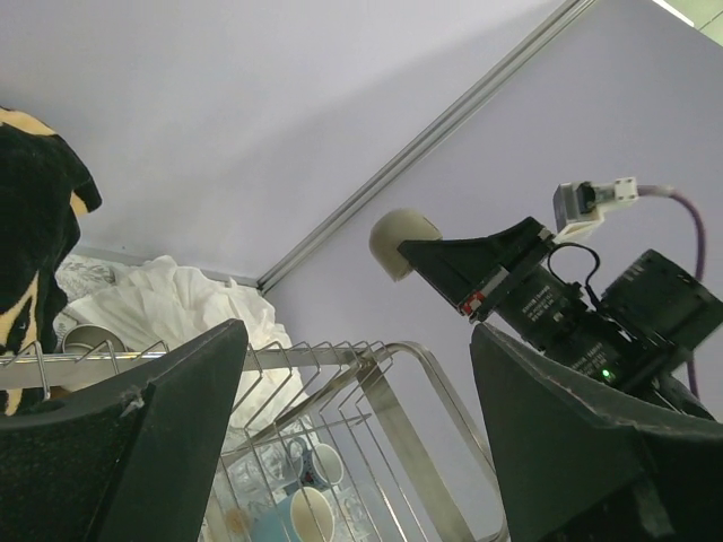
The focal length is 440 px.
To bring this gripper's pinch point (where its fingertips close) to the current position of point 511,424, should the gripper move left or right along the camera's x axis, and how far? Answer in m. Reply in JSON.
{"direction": "right", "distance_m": 0.040}

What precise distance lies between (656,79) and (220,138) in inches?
27.59

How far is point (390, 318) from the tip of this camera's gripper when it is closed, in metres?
0.77

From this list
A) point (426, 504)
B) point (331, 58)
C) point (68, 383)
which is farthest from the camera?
point (331, 58)

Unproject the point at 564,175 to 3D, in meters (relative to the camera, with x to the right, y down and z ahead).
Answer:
(0.345, -0.177, 0.757)

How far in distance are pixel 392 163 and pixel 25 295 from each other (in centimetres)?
69.7

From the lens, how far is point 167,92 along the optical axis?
1.924 ft

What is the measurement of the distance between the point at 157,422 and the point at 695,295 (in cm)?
35.7

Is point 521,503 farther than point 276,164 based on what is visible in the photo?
No

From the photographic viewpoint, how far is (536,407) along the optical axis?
94 mm

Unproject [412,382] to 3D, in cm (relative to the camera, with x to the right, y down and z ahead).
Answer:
(9.5, 20.6, 86.8)

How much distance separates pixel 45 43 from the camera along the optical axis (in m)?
0.48

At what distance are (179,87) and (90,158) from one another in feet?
0.54

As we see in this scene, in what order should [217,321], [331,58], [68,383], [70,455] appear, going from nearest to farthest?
[70,455], [68,383], [331,58], [217,321]

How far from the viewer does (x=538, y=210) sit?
0.77 metres

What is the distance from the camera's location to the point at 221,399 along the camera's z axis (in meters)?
0.13

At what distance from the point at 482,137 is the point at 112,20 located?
2.048 ft

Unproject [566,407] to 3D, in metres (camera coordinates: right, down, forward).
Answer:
(0.037, 0.024, 0.080)

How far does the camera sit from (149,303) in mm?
685

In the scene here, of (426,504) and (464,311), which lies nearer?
(464,311)

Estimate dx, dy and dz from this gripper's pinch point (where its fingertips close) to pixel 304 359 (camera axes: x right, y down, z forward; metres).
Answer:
(-0.050, 0.054, 0.240)

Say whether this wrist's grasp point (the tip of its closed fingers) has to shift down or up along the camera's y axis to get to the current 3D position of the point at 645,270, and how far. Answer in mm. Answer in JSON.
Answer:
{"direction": "up", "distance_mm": 24}

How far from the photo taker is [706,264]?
2.064ft

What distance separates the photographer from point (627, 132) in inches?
27.95

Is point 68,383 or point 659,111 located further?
point 659,111

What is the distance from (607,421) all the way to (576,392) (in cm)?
1.7

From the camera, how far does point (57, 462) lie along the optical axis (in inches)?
2.37
